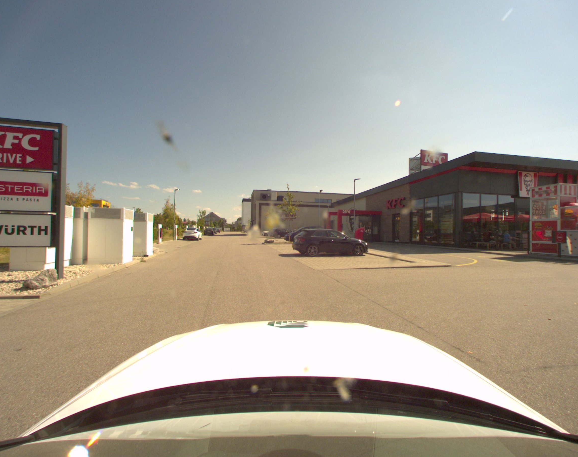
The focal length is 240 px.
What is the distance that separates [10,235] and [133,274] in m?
3.21

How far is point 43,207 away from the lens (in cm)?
661

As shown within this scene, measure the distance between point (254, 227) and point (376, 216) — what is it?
29.8m

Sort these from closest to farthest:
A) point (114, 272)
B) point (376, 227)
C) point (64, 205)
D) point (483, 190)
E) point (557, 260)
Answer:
point (64, 205), point (114, 272), point (557, 260), point (483, 190), point (376, 227)

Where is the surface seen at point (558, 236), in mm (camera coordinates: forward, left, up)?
(12313, -13306, -382)

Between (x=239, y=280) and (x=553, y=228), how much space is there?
54.1ft

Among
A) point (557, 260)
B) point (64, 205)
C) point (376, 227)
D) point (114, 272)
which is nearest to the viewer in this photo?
point (64, 205)

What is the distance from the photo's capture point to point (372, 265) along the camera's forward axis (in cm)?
960

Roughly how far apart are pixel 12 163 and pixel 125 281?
167 inches

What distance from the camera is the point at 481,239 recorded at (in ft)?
61.1

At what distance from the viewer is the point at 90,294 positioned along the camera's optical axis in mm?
5817

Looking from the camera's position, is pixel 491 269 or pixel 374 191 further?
pixel 374 191

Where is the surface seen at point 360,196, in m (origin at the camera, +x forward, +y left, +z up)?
(31.39, -9.11, 4.06)

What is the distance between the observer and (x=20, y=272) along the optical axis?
767 centimetres

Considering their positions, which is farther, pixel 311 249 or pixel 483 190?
pixel 483 190

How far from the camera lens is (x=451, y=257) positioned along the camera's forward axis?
42.1 ft

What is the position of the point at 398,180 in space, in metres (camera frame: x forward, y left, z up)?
(24.28, -10.79, 4.66)

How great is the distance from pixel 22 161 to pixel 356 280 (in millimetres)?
9735

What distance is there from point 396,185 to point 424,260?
50.8 ft

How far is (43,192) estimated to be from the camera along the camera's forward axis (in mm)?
6612

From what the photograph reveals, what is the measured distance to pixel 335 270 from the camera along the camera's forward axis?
8487 millimetres

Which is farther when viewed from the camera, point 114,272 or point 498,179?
point 498,179

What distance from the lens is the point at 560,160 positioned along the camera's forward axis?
1835 centimetres
